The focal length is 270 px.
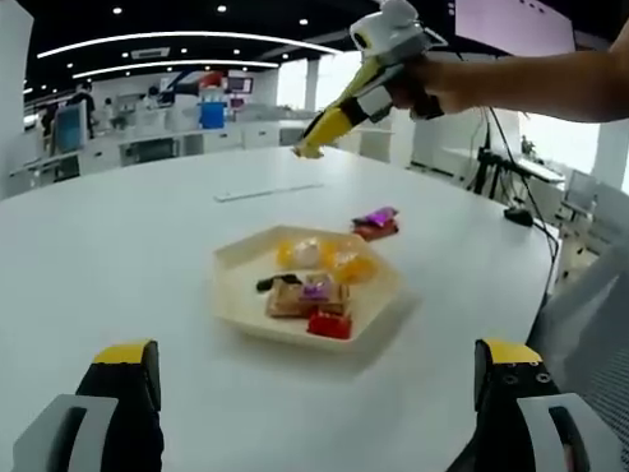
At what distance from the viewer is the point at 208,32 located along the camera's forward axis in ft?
12.258

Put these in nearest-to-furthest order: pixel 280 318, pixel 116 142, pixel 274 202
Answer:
1. pixel 280 318
2. pixel 274 202
3. pixel 116 142

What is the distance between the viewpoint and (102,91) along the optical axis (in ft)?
13.934

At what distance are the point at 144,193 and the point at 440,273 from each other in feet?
2.220

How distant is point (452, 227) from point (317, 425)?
18.88 inches

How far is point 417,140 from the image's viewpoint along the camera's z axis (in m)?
4.756

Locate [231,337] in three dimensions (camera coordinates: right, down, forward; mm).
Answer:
(-79, 97, 236)

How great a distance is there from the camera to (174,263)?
1.094ft

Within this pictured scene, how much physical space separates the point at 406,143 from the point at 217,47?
4.944 metres

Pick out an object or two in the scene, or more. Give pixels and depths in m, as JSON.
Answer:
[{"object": "tray", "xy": [237, 292], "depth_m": 0.287}]

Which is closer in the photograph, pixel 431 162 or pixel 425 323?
pixel 425 323

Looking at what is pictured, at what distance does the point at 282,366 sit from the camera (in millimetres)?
212

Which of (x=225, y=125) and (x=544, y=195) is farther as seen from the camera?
(x=225, y=125)

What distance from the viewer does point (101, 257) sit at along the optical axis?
0.321m

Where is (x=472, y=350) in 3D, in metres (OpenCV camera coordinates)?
(0.164, 0.120, 0.227)

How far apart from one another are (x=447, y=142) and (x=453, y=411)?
16.643 feet

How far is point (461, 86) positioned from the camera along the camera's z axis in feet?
0.756

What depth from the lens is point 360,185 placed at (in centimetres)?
73.5
